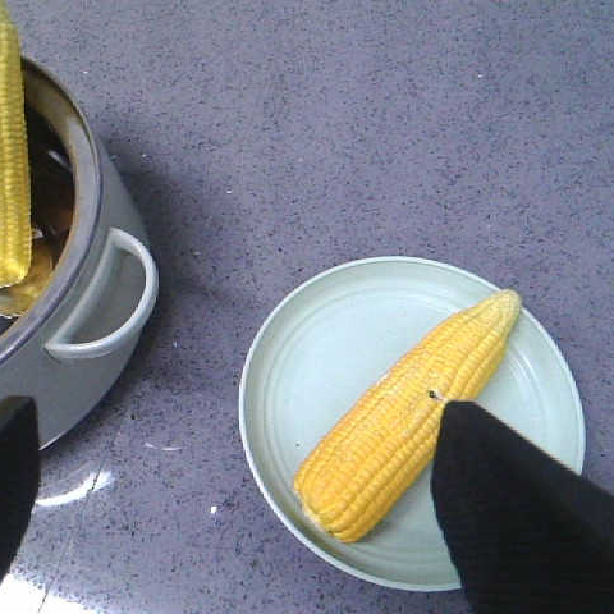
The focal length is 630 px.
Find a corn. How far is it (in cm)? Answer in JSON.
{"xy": [380, 447], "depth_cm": 34.2}
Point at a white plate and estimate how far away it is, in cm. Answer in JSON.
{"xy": [347, 325], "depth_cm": 41.5}
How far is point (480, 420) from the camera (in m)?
0.108
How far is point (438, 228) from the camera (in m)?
0.455
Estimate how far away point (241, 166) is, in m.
0.493
